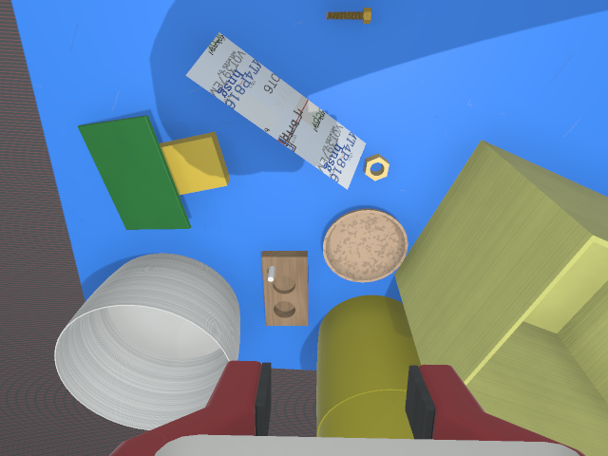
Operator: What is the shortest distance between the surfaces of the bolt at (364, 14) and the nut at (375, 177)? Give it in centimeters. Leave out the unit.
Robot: 10
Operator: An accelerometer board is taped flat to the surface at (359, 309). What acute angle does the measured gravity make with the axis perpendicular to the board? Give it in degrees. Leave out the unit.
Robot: 87
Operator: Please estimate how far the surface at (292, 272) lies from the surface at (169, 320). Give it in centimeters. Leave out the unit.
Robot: 15
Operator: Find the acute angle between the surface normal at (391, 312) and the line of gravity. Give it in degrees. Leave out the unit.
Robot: 87
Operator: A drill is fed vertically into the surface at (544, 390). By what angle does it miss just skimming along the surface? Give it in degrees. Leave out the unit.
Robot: 0
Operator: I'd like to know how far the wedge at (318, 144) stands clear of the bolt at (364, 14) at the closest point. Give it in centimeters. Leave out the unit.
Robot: 6
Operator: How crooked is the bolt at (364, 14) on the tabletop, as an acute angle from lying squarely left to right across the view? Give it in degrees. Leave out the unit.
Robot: 0
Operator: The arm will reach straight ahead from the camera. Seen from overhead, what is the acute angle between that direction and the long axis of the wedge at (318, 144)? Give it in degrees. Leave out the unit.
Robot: 55
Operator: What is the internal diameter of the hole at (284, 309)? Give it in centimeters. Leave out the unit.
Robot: 2
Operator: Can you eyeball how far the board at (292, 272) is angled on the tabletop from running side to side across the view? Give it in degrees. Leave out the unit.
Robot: 89
